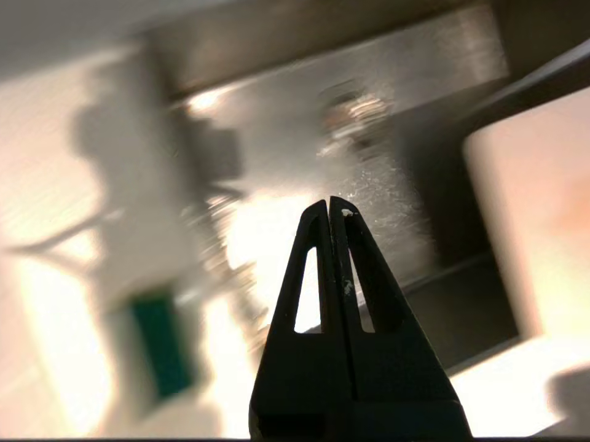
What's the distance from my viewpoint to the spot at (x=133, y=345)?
~0.338 m
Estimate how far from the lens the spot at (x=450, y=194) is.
~0.617 m
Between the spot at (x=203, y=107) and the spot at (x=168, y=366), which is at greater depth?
the spot at (x=203, y=107)
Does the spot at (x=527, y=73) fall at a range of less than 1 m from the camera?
yes
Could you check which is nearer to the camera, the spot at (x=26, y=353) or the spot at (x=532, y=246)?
the spot at (x=26, y=353)
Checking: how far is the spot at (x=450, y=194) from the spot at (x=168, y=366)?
~0.477 m
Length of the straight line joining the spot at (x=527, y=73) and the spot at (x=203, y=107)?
~0.469 m
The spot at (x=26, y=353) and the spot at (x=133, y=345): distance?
~0.077 m
